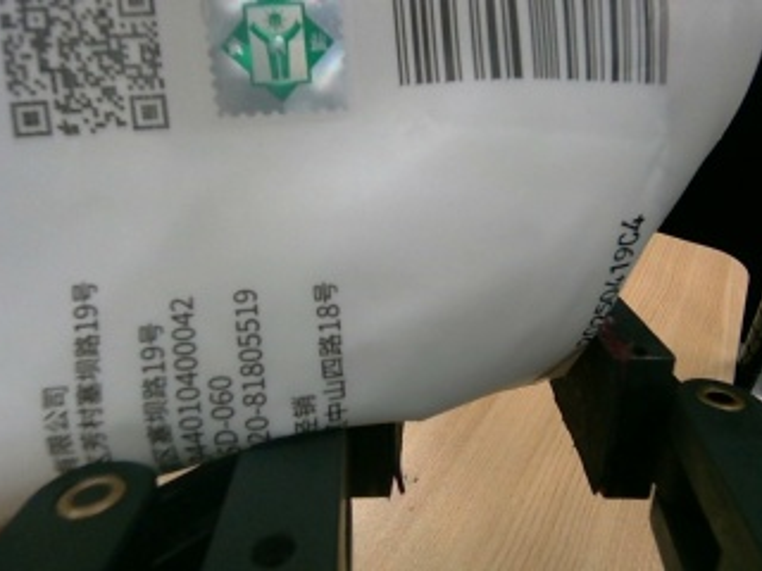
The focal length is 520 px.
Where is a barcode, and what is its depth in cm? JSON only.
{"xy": [79, 44], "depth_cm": 5.2}
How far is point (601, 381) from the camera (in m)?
0.079
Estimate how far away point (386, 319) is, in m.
0.062
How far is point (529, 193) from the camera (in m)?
0.062
